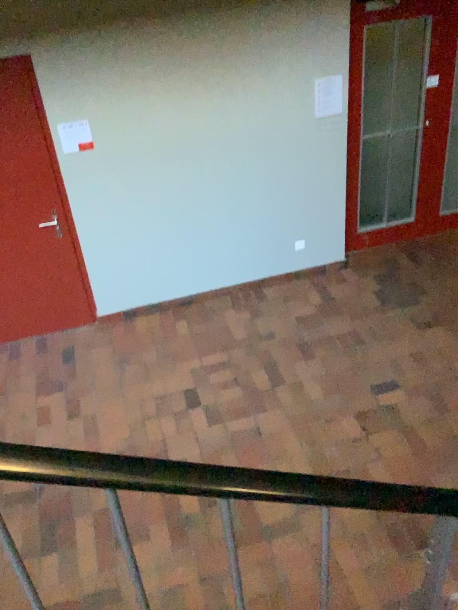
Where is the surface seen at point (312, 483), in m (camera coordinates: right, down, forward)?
(0.12, 0.25, 0.91)

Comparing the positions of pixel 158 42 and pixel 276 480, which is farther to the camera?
pixel 158 42

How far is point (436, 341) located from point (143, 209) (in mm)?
2397

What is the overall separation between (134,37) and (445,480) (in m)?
3.35

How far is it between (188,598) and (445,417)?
1928mm

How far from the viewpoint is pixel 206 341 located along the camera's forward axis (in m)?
5.01

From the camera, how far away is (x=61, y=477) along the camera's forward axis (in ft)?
2.40

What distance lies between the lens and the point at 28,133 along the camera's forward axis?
4.32 metres

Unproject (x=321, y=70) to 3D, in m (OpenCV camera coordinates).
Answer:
(0.67, -1.70, 4.60)

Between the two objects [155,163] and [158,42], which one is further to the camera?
[155,163]

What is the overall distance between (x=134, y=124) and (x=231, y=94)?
0.72 meters

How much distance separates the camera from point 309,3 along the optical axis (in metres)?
4.35

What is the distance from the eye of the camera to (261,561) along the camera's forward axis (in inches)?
133

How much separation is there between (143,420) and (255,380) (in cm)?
83

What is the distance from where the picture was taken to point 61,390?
4.69 meters

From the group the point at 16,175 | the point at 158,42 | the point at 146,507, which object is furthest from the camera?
the point at 16,175

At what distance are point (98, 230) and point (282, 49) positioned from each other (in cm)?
188

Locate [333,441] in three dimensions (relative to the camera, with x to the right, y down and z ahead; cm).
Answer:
(65, 85, 404)

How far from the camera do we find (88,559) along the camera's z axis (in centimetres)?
355

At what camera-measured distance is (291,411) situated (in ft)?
14.2

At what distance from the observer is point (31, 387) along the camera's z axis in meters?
4.75

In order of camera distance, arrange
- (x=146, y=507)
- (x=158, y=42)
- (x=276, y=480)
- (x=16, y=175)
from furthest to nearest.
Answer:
(x=16, y=175)
(x=158, y=42)
(x=146, y=507)
(x=276, y=480)

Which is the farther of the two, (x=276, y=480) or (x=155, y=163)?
(x=155, y=163)
